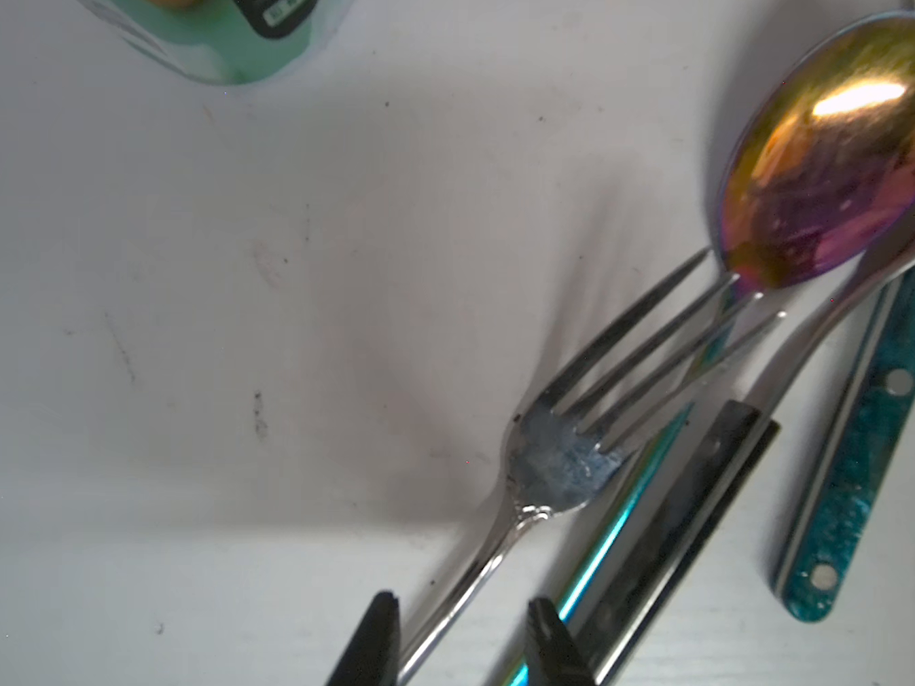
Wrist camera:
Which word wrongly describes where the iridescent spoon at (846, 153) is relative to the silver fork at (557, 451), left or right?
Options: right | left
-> left
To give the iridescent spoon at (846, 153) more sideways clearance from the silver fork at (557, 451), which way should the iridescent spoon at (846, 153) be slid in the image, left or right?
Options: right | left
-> right
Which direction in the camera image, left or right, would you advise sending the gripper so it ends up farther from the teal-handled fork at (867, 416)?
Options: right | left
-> left
